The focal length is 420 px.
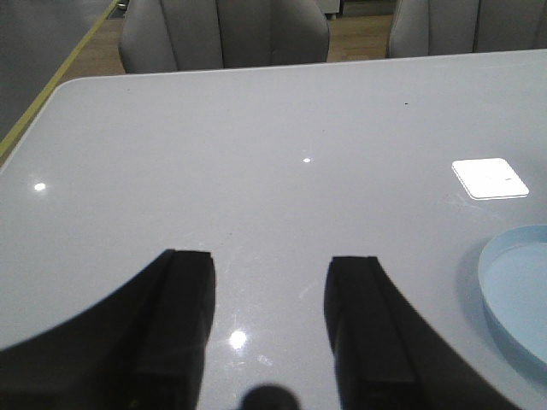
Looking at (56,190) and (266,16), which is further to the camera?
(266,16)

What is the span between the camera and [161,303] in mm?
92

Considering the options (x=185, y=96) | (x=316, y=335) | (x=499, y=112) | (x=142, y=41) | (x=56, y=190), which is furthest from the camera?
(x=142, y=41)

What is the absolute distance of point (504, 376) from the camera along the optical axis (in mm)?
353

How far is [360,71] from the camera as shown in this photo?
81.3 cm

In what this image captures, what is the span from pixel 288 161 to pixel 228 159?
0.285 feet

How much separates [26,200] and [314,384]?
430 millimetres

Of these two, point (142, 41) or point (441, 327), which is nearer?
point (441, 327)

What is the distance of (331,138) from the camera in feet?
2.090

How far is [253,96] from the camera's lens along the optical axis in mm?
749

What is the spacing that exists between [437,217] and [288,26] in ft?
2.257

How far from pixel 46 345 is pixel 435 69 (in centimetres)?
85.5

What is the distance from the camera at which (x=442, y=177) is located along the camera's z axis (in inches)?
21.92

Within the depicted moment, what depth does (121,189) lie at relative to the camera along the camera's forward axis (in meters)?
0.559

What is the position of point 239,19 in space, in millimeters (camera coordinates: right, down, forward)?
(-86, -416, 1051)

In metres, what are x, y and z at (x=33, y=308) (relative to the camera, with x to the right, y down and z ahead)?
(-0.238, 0.122, 0.418)

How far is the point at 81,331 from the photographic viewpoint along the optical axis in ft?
0.244

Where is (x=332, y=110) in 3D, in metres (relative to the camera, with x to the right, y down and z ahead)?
(0.098, -0.126, 0.702)

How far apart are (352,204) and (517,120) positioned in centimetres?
34.0

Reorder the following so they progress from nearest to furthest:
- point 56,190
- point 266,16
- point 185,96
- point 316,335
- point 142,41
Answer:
point 316,335, point 56,190, point 185,96, point 142,41, point 266,16

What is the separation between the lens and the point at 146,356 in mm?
77
